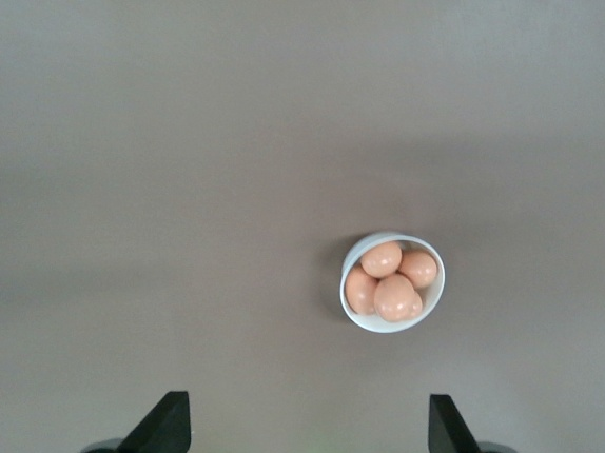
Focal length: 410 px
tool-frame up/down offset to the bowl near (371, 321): 2.0 in down.
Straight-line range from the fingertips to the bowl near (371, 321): 11.9 in.
